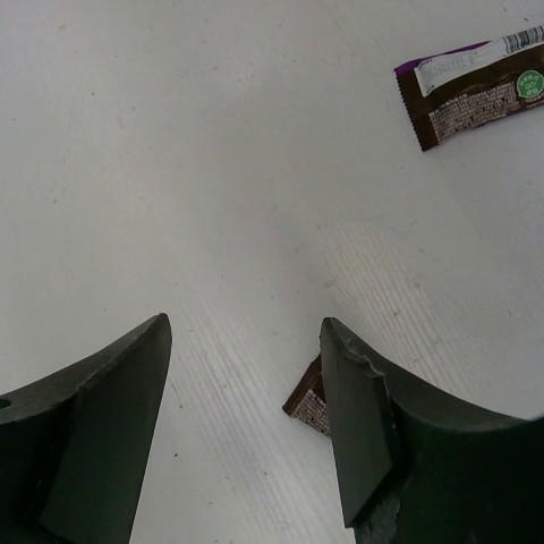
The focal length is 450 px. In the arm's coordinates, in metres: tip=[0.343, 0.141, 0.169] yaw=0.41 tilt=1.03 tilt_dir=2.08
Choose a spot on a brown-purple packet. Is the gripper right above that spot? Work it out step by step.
Brown-purple packet: at (468, 87)
Spot straight below the gripper: (291, 334)
Error right in the picture ≈ 0.114 m
Error up in the picture ≈ 0.153 m
Picture right, in the arm's axes = (cos(yaw), sin(yaw)) = (cos(0.41), sin(0.41)) = (0.917, 0.399)
Picture up, in the arm's axes = (-sin(yaw), cos(yaw)) = (-0.399, 0.917)
Move = error right × picture right + error up × picture up = 0.114 × (0.917, 0.399) + 0.153 × (-0.399, 0.917) = (0.043, 0.186) m
Goal = tip + move = (0.343, 0.141) + (0.043, 0.186) = (0.386, 0.327) m
Distance to move = √(0.043² + 0.186²) = 0.191 m
Lined up (within 0.02 m)? 0.191 ≥ 0.02, so no
